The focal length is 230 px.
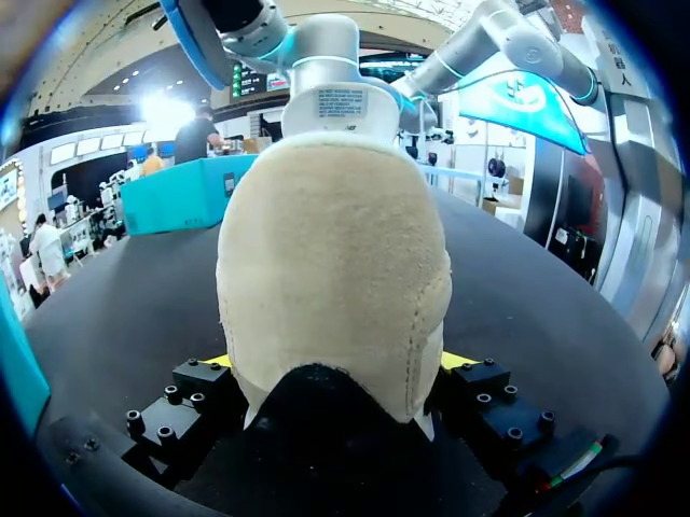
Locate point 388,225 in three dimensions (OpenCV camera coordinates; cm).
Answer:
(1.1, -0.9, 5.3)

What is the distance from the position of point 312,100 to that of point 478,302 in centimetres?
21.2

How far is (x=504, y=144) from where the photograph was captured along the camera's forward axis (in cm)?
245.1

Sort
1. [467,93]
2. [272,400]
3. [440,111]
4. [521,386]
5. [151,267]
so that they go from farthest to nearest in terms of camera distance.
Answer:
1. [440,111]
2. [467,93]
3. [151,267]
4. [521,386]
5. [272,400]

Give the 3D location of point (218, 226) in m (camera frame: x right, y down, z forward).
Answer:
(-0.245, -0.074, 0.399)

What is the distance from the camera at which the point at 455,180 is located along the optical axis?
3.854 meters

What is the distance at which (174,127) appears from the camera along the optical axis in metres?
4.254

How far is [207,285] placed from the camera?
0.214m

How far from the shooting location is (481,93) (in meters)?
0.877

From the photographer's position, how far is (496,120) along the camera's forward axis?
93.1 cm

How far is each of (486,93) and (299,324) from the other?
5.200ft

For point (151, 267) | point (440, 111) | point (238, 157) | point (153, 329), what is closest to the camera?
point (153, 329)

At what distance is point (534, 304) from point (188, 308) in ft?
1.134

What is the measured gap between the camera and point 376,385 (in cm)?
5.6

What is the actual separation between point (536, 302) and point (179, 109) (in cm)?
767.4

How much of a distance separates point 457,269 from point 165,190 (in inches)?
21.23

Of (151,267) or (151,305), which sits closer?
(151,305)

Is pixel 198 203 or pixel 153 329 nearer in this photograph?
pixel 153 329

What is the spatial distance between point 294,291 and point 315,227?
16mm

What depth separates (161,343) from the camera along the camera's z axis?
0.441ft

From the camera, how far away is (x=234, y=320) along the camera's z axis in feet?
0.193

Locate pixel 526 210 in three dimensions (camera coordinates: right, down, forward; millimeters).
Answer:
(1515, -442, 1386)
